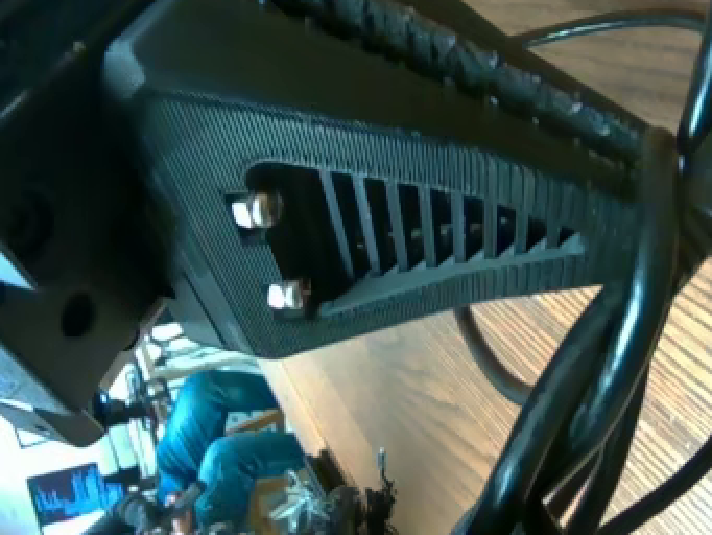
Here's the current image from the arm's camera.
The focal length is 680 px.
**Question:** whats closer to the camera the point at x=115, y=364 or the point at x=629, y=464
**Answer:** point at x=115, y=364

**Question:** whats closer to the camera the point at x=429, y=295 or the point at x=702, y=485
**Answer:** point at x=429, y=295

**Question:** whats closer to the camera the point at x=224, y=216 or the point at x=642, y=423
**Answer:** point at x=224, y=216

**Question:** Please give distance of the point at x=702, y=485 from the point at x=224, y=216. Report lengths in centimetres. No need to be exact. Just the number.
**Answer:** 17

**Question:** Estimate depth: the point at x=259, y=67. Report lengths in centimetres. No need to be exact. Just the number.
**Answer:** 9

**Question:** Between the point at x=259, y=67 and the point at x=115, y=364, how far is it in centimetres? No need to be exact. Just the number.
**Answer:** 5

